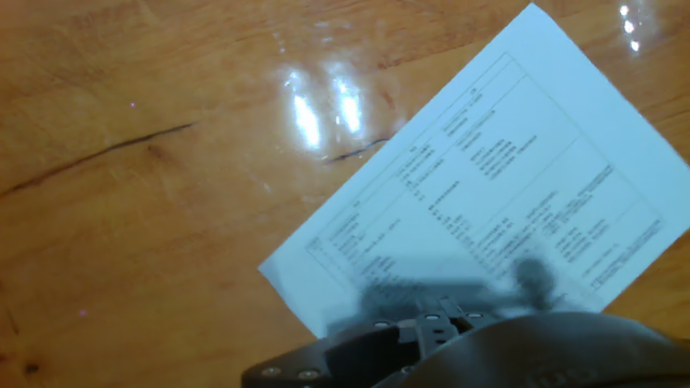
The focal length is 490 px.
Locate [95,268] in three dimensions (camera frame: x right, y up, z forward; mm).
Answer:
(-197, -56, 377)

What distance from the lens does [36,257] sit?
1.233 feet

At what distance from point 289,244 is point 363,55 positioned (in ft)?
0.513

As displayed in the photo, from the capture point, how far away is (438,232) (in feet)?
1.246

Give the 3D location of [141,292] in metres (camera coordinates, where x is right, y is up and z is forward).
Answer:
(-0.162, -0.075, 0.378)

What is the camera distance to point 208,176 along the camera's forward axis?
14.80 inches

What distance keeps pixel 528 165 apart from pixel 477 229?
63 millimetres

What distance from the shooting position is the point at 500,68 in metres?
0.377

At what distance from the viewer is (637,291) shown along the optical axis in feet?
1.260

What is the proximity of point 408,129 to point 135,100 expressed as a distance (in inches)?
8.25

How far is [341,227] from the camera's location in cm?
37.8

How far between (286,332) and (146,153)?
0.175 meters

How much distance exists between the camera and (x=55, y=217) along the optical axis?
375mm

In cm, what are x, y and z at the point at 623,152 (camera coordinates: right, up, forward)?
(21.1, 3.4, 38.0)

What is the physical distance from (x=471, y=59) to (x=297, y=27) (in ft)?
0.447

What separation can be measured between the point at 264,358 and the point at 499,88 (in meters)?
0.278

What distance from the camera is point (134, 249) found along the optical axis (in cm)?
37.7

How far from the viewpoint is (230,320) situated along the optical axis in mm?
380
